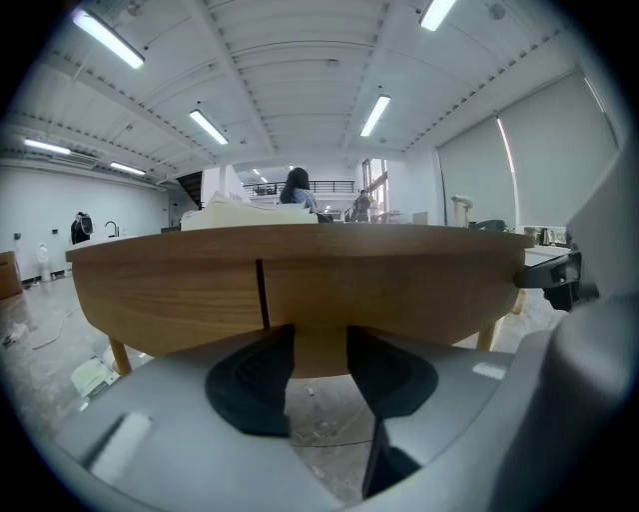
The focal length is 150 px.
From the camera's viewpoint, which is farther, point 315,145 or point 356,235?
point 315,145

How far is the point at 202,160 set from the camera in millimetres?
3492

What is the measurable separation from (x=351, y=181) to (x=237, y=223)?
6199mm

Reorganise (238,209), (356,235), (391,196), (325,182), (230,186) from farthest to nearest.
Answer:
(325,182) > (391,196) > (230,186) > (238,209) > (356,235)

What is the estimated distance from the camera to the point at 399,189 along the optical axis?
4384mm

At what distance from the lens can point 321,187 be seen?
223.90 inches

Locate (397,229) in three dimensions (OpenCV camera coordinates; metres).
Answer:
(0.036, -0.011, 0.064)

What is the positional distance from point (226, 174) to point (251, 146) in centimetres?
114.9

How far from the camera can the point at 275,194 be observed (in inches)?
226.26

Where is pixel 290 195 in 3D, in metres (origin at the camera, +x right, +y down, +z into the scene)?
(-0.269, -0.540, 1.348)

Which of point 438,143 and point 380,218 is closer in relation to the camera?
point 438,143

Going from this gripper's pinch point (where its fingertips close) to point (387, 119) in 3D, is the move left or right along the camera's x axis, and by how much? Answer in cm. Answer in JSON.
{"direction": "right", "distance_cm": 150.5}

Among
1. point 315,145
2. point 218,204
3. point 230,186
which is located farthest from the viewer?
point 230,186

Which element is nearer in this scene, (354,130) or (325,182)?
(354,130)

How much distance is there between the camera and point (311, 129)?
9.766 ft

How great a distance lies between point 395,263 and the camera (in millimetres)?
73

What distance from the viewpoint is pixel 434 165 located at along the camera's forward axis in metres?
2.822

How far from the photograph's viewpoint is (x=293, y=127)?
285.8 cm

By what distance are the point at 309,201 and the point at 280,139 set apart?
3.242 m

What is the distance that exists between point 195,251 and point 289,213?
0.235 metres

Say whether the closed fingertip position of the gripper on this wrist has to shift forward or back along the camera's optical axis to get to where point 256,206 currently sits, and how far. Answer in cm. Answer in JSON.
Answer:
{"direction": "forward", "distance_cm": 11.5}

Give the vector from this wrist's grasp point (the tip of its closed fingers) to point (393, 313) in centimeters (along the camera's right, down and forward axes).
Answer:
(3.6, -1.8, -3.1)

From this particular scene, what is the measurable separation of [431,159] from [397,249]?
4.490 meters

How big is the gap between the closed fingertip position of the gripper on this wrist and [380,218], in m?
5.282

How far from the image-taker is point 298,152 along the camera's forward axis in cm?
375.3

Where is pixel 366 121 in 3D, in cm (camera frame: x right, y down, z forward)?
(90.7, -248.9, 224.3)

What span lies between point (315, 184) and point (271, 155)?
2.302m
